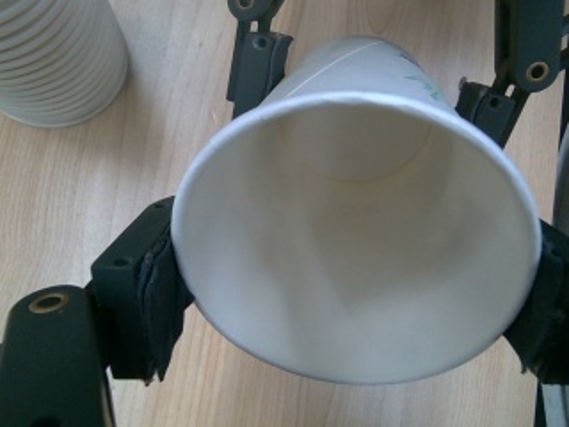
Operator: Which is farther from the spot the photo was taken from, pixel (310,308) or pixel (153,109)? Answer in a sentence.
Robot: I'd go with pixel (153,109).
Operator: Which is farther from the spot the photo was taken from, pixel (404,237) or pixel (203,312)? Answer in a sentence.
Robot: I'd go with pixel (404,237).
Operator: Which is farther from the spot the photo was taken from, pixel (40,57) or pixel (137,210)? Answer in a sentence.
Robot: I'd go with pixel (137,210).
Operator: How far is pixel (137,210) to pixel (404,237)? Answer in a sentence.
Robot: That's roughly 13 centimeters.
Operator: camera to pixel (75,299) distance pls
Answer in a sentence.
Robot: It's about 7 centimeters away.
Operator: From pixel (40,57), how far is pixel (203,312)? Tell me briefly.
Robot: 12 centimeters or so.
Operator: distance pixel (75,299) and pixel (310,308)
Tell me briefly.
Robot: Roughly 5 centimeters.
